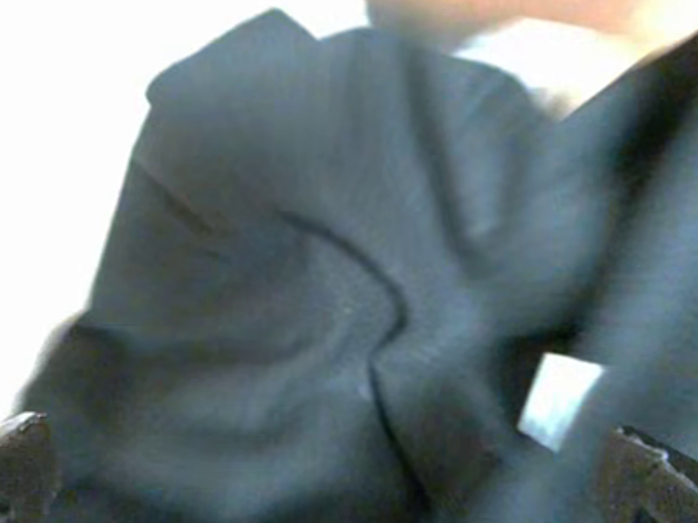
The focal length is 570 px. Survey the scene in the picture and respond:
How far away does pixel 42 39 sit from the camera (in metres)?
0.28

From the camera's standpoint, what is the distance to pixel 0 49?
0.28 metres

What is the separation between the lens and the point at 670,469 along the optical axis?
7.9cm

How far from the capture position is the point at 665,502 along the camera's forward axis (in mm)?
80

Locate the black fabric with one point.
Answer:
(330, 281)

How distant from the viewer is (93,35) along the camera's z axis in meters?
0.28

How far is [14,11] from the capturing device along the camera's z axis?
11.22 inches
